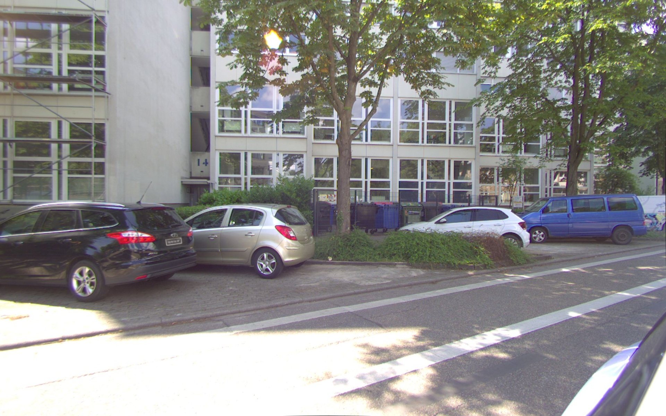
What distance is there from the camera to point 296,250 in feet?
22.6

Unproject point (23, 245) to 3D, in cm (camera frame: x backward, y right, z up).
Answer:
(-551, -488, -64)

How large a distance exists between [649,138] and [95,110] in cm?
2925

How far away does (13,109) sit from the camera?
12.0m

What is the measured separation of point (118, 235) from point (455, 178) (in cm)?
2061

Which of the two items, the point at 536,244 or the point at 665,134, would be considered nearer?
the point at 536,244

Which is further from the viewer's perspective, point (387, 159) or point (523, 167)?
point (523, 167)

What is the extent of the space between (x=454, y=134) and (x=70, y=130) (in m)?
20.6

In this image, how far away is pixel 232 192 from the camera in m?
17.3

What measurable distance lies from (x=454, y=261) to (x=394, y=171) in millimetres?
14271

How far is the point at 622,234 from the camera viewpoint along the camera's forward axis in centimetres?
1321

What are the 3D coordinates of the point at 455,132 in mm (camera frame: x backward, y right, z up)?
(-23966, 8855, 4791)

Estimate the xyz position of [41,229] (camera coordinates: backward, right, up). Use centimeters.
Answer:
(-551, -460, -39)

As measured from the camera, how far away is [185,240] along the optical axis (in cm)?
590

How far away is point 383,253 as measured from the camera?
8836 millimetres

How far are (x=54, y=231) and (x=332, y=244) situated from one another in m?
5.88

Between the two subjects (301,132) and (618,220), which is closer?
(618,220)

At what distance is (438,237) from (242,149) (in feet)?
45.6

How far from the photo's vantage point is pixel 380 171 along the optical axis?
84.0 ft

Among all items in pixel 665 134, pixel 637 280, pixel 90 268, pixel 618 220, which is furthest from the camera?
pixel 665 134

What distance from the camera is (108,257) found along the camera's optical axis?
519 centimetres

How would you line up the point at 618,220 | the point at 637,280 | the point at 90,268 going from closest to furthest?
the point at 90,268 → the point at 637,280 → the point at 618,220

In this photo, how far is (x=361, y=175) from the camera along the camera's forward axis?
21.8 meters
